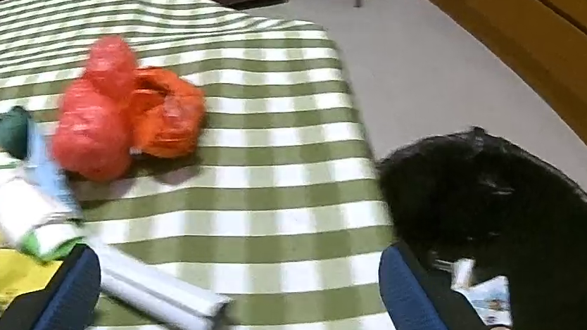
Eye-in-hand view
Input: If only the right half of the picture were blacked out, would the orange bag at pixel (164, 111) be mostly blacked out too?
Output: no
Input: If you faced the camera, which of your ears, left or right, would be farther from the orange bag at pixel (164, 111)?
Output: left
